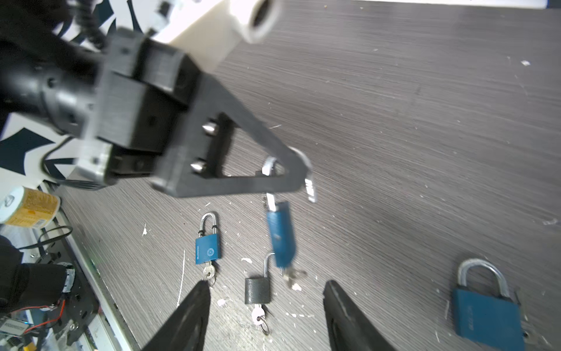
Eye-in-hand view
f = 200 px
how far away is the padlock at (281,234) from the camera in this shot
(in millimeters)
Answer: 124 mm
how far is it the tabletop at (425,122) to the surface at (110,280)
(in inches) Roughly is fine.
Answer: 22 in
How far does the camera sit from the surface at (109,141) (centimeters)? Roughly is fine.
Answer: 8 cm
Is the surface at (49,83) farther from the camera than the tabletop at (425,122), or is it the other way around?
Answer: the tabletop at (425,122)
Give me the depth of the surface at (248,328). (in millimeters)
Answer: 246 mm
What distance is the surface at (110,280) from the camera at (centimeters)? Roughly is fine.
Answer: 34 cm
